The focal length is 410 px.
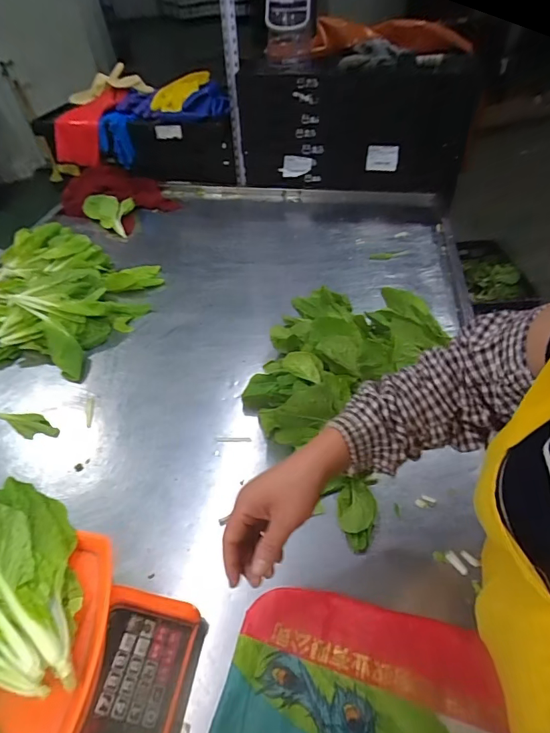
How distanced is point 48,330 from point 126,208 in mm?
594

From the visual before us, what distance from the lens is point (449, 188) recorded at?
108.5 centimetres

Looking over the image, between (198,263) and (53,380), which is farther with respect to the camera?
(198,263)

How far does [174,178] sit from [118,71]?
0.54 meters

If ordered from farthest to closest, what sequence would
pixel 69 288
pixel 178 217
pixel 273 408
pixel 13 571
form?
pixel 178 217, pixel 69 288, pixel 273 408, pixel 13 571

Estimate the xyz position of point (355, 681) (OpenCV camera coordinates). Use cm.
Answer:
(8.5, 33.4, 43.8)

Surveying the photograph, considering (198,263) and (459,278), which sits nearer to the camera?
(459,278)

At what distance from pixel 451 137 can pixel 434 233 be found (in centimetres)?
25.3

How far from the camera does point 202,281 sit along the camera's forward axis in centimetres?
97.7

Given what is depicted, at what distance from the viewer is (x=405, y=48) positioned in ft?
3.27

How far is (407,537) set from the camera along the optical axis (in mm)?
548

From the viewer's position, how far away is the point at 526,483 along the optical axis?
1.186ft

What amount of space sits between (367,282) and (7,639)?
831 mm

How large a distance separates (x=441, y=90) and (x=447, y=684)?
3.815ft

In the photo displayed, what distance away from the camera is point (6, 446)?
0.67m

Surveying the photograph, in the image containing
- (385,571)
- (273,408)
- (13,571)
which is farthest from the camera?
(273,408)

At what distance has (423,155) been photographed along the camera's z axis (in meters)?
1.05

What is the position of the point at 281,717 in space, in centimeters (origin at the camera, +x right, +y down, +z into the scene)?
(0.7, 36.0, 42.4)

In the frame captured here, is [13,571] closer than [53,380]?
Yes

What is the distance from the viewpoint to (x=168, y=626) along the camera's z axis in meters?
0.45

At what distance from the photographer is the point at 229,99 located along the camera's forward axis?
1170 millimetres

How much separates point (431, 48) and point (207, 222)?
0.71 metres

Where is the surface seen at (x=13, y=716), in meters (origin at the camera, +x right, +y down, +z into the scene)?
(-0.215, 0.287, 0.339)
